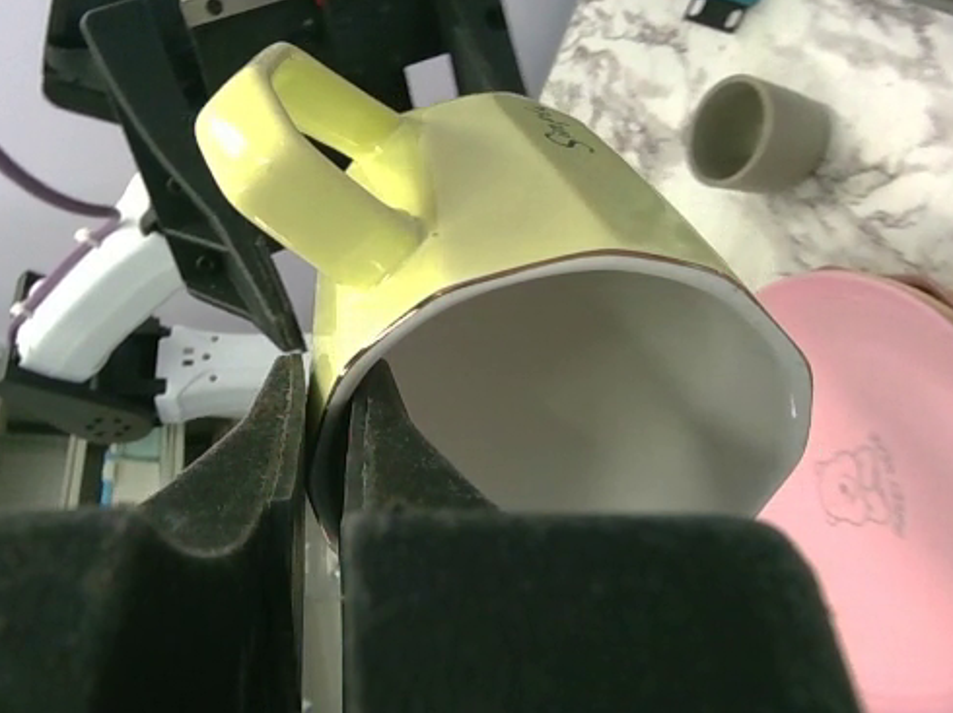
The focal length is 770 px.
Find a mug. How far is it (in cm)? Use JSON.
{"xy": [586, 360], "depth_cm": 17.1}
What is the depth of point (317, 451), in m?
0.095
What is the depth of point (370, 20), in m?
0.272
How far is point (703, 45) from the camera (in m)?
0.552
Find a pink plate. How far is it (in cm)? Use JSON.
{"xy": [883, 504], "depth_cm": 33.2}
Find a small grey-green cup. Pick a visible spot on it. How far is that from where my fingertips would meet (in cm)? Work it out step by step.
Where the fingertips would meet: at (343, 368), depth: about 14.9 cm
Small grey-green cup: at (780, 146), depth: about 42.1 cm
Forward = object depth - fingertip depth = 42.1 - 14.9 = 27.2 cm
Right of the fingertips: about 23.2 cm
Down from the fingertips: about -8.7 cm
Straight-line distance = sqrt(forward^2 + right^2 + down^2) = sqrt(27.2^2 + 23.2^2 + (-8.7)^2) = 36.8 cm
